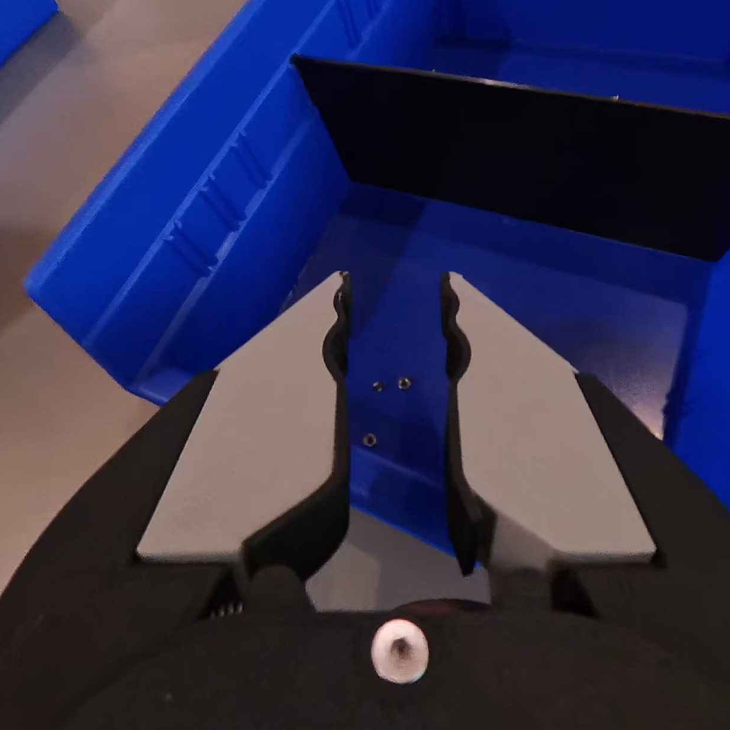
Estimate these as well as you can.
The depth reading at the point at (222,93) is 7in.
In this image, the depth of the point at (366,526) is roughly 8in.
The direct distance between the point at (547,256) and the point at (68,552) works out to 8in.
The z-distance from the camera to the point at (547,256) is 9in.
